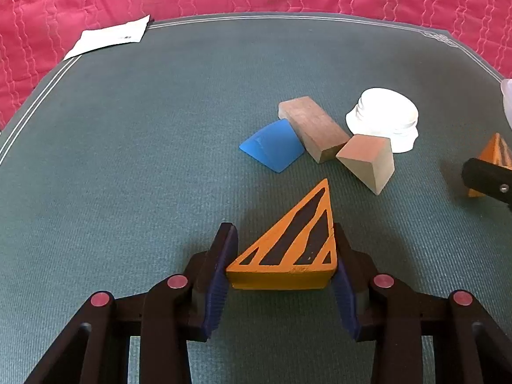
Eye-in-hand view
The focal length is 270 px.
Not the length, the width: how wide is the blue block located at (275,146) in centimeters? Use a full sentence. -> Edge to edge, the blue block located at (275,146) spans 3.1 cm.
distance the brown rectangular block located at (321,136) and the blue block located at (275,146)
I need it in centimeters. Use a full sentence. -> Measured point to point, the brown rectangular block located at (321,136) and the blue block located at (275,146) are 3.3 cm apart.
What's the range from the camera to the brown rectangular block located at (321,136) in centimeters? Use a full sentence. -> The z-distance from the camera to the brown rectangular block located at (321,136) is 18.6 cm.
